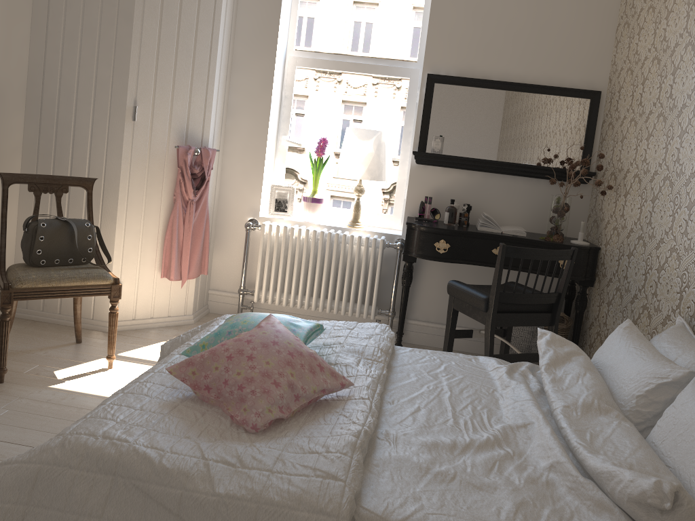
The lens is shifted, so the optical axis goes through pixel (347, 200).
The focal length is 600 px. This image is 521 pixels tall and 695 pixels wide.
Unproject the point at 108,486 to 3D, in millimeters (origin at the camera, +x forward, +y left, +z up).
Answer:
(1254, 499, -600)

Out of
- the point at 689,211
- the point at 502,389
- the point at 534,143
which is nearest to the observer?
the point at 502,389

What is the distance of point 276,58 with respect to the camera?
12.8ft

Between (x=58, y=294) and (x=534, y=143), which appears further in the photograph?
(x=534, y=143)

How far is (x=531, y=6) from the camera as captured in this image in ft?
12.0

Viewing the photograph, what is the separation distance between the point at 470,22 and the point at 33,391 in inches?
122

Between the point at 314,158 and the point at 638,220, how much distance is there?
2.11 metres

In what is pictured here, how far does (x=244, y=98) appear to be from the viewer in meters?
3.93

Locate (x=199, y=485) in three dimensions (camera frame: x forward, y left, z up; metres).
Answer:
(1.23, 0.30, -0.58)

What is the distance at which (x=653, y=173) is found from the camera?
275cm

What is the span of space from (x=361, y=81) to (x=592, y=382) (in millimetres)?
2695

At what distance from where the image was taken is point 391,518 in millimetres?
1216

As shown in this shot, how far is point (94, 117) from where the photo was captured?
3.38 m

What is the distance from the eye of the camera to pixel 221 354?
1601 millimetres

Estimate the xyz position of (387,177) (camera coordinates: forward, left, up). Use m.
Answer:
(4.11, -0.27, 0.16)

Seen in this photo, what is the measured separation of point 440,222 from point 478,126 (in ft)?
2.15

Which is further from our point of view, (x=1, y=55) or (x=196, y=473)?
(x=1, y=55)

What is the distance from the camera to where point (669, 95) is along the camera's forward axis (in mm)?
2690

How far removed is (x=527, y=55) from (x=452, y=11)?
54cm

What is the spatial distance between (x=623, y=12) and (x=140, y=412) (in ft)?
11.1

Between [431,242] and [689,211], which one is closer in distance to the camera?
[689,211]

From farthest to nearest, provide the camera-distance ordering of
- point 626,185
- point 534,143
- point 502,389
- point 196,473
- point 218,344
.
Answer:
point 534,143, point 626,185, point 502,389, point 218,344, point 196,473

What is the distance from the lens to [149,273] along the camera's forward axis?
357 cm
